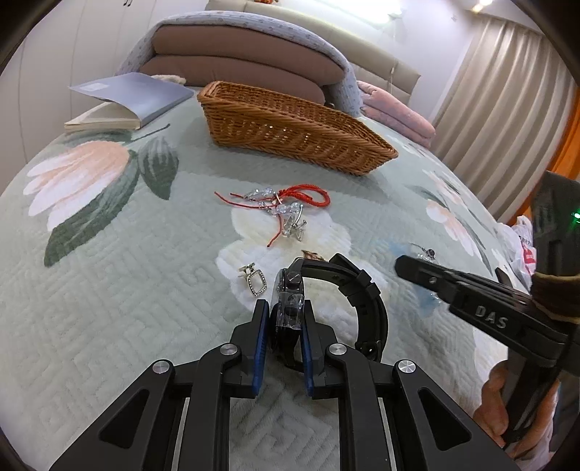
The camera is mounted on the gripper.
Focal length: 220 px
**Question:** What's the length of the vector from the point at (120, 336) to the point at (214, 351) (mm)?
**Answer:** Looks like 66 mm.

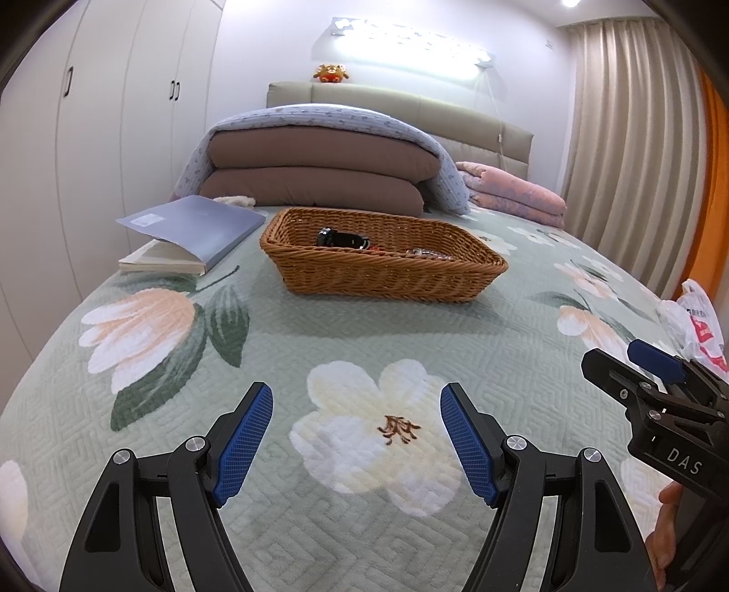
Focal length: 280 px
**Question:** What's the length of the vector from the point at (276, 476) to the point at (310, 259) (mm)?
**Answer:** Looks like 189 mm.

